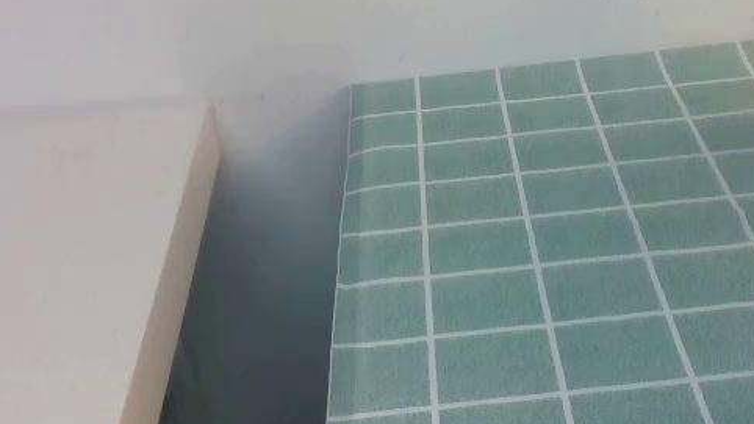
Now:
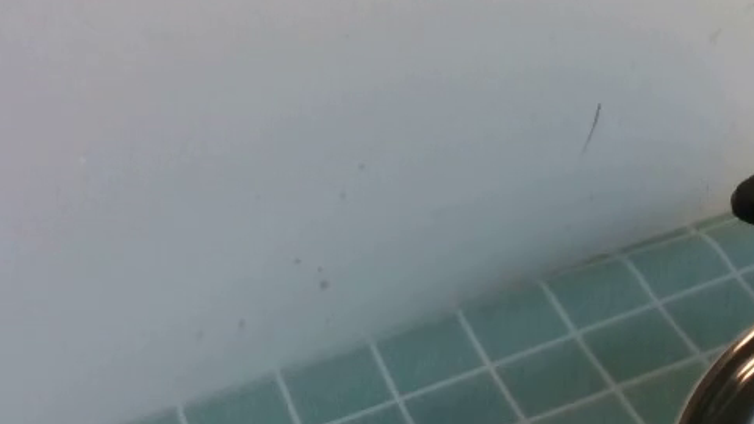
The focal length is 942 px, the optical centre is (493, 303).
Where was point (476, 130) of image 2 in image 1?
out of view
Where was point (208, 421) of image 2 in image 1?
[597, 68]
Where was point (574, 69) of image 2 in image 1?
out of view
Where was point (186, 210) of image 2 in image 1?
out of view
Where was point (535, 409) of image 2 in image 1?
out of view
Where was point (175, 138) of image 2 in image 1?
out of view
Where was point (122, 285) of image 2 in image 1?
out of view
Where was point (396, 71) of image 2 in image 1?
out of view
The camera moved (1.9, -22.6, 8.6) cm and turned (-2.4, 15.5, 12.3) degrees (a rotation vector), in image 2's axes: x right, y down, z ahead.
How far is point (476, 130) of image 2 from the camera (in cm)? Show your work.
Match in image 1: out of view, so can't triangulate
Depth ≈ 47.1 cm
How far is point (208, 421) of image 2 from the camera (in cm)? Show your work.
Match in image 1: (597, 68)
Lens distortion: small
Without the rotation = (597, 68) rotated by (2.4, -15.5, -12.3) degrees = (283, 33)
Shift in y = 33 - 421 = -388 px
Pixels from centre = 33 - 303 = -270 px
Depth = (focal length * move down - pixels from centre * move ahead) / shift = (942 * (-22.6) - (-270) * 8.6) / (-388) = (-21289.2 - (-2322)) / (-388) = -18967.2 / (-388) = 48.9 cm
